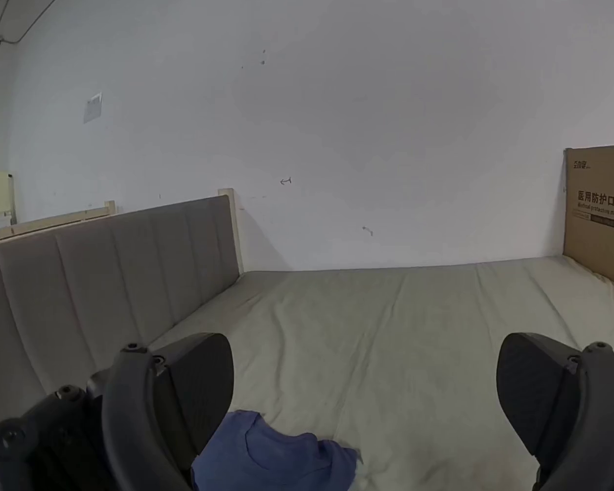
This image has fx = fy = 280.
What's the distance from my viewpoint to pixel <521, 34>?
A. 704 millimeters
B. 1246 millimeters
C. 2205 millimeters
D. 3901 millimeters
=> A. 704 millimeters
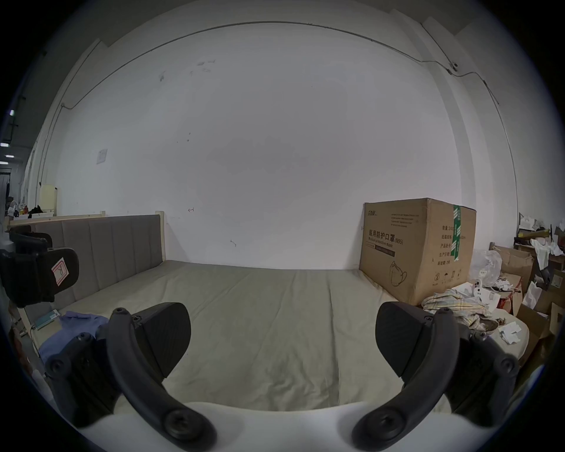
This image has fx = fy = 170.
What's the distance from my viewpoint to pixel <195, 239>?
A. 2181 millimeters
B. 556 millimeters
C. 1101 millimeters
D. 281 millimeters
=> C. 1101 millimeters
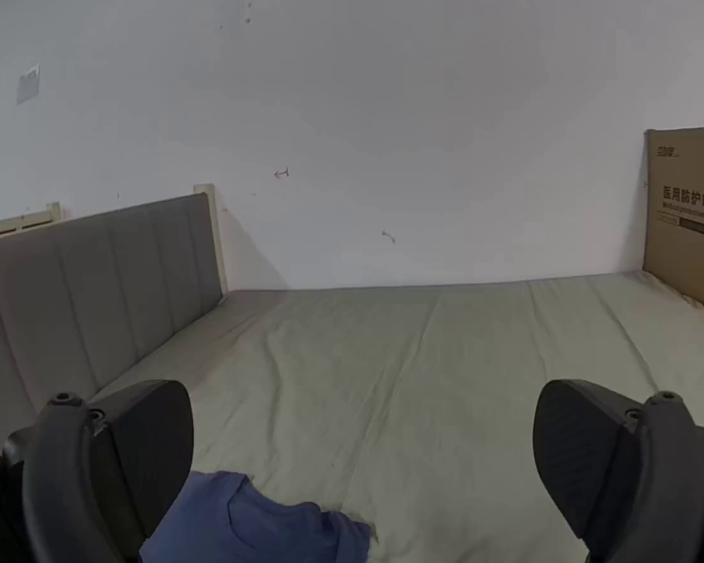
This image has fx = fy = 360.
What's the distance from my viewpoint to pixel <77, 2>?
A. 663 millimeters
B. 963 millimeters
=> B. 963 millimeters
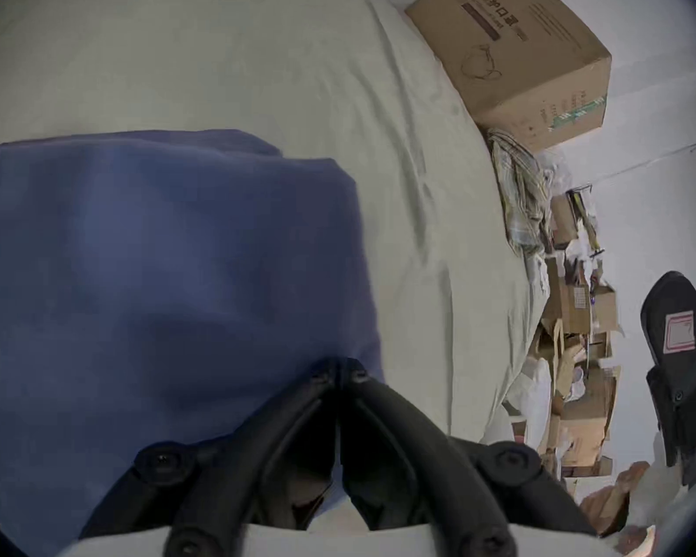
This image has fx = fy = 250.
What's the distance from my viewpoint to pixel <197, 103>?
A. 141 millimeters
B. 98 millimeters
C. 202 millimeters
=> B. 98 millimeters
